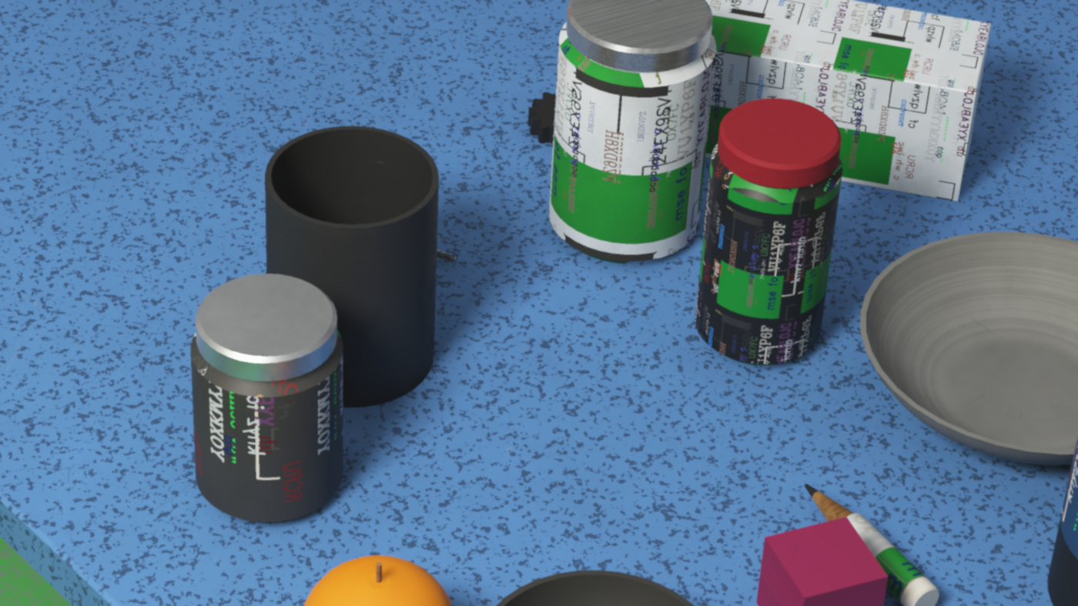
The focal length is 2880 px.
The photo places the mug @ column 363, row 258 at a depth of five feet.
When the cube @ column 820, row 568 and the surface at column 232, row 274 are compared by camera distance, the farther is the surface at column 232, row 274.
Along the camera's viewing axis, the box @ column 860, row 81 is five feet out.
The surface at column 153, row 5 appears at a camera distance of six feet.
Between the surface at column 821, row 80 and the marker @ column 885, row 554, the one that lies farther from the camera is the surface at column 821, row 80.
